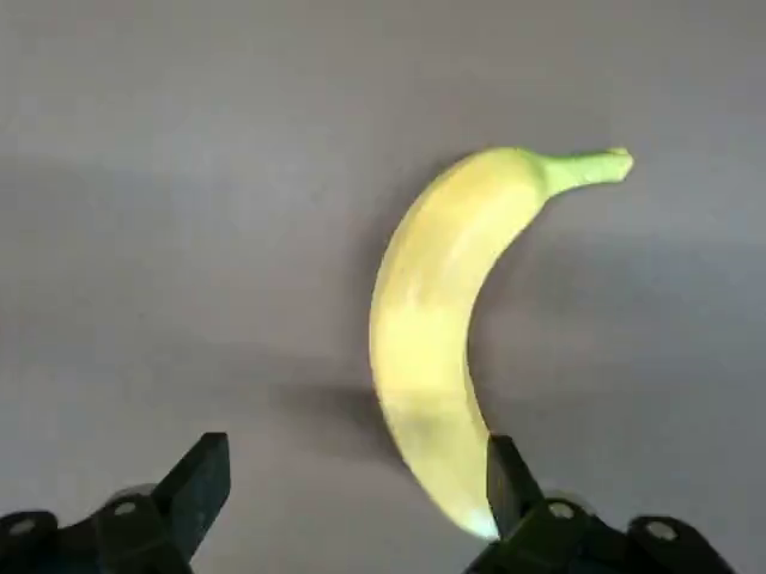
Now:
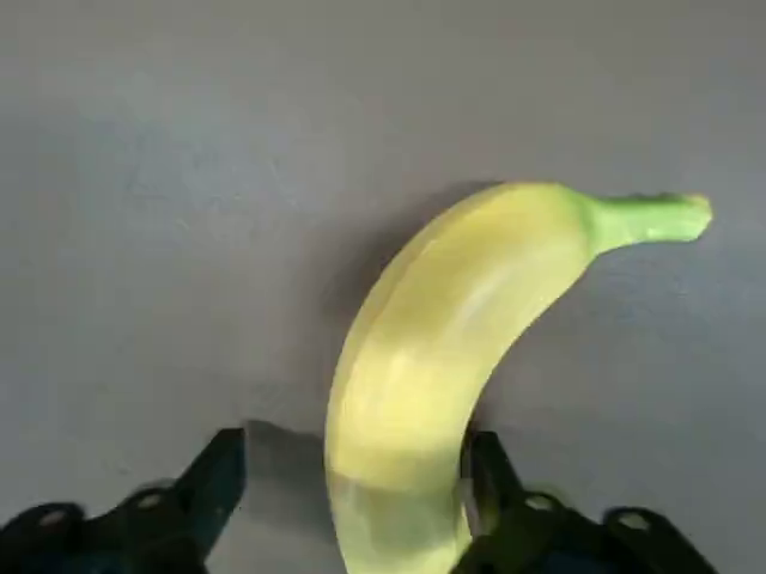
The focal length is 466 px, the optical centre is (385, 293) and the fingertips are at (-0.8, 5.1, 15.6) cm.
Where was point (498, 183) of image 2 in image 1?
[469, 154]
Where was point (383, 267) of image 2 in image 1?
[392, 233]
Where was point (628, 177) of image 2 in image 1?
[570, 134]
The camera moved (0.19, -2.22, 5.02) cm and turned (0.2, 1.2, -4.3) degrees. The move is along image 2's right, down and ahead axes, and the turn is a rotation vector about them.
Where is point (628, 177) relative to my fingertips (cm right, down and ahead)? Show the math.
In image 1: (570, 134)
Lens distortion: small
With the camera's turn undone = (570, 134) rotated by (-0.2, -1.2, 4.3) degrees = (570, 151)
Parallax in x = 570 - 628 = -58 px
Pixels from centre = 570 - 385 = 185 px
Depth = (focal length * move right - pixels from centre * move ahead) / parallax = (466 * 0.19 - 185 * 5.02) / (-58) = (88.54 - 928.7) / (-58) = -840.16 / (-58) = 14.5 cm
Right of the camera: about 7.7 cm
Down from the camera: about -3.7 cm
Offset = (right, down, depth) - fingertips = (7.7, -3.7, 14.5) - (-0.8, 5.1, 15.6) = (8.5, -8.8, -1.1) cm
Would closing now pinch that exact spot? no
